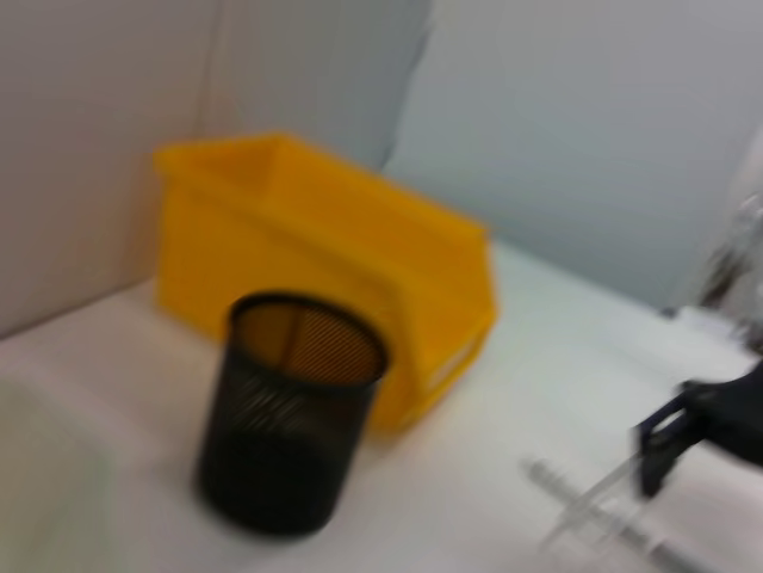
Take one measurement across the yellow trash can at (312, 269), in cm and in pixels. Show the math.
Physical size ≈ 24.2 cm
Edges: (164, 195), (477, 352)
Size in the image = √((477 - 164)² + (352 - 195)²) = 350 px
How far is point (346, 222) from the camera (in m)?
0.561
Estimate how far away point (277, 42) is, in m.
0.569
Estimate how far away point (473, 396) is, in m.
0.545
